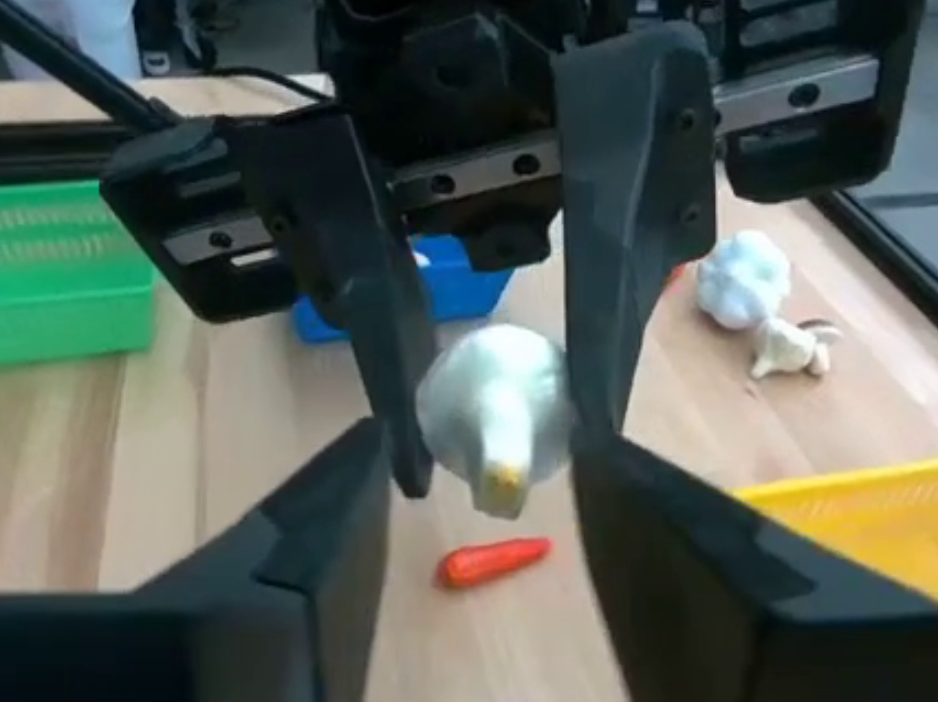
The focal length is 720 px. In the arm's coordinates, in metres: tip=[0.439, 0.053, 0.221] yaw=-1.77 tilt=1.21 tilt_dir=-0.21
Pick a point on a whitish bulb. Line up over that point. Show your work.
Whitish bulb: pixel (492, 395)
Spot straight below the gripper: (487, 447)
Offset right in the picture ~ 0.001 m
Offset up in the picture ~ 0.009 m
Picture right, in the arm's axes = (cos(yaw), sin(yaw)) = (cos(-1.77), sin(-1.77)) = (-0.198, -0.980)
Picture up, in the arm's axes = (-sin(yaw), cos(yaw)) = (0.980, -0.198)
Move = offset right * picture right + offset up * picture up = 0.001 * (-0.198, -0.980) + 0.009 * (0.980, -0.198) = (0.009, -0.003) m
Target = tip + move = (0.439, 0.053) + (0.009, -0.003) = (0.448, 0.050) m
Distance to move = sqrt(0.009**2 + (-0.003)**2) = 0.009 m
Already lined up (within 0.02 m)? 0.009 < 0.02, so yes
